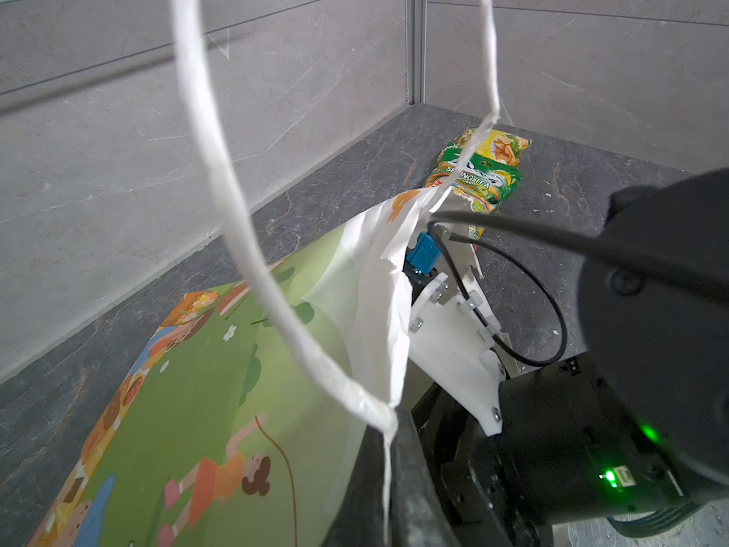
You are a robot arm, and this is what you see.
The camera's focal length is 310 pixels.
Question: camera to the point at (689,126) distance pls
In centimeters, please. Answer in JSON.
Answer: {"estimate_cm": 47}

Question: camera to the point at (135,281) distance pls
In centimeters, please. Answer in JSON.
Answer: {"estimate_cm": 46}

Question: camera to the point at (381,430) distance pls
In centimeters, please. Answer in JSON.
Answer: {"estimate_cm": 8}

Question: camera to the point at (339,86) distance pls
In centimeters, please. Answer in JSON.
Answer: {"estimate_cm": 59}

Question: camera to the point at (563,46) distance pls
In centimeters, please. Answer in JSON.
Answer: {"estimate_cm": 53}

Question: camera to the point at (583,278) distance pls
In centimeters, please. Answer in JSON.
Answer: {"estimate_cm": 7}

